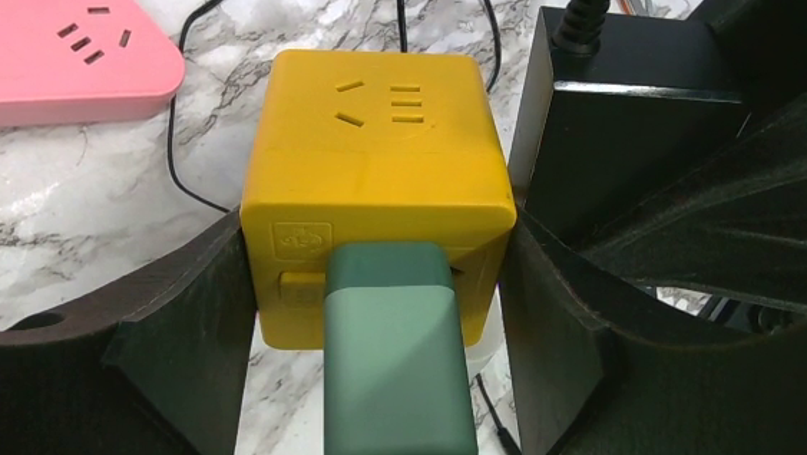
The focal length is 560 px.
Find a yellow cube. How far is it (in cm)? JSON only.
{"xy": [376, 148], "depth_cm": 12.6}
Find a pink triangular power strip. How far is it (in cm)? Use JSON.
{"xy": [48, 43], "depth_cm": 19.9}
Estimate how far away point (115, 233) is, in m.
0.236
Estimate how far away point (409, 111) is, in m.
0.137
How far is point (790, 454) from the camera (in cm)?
4.1
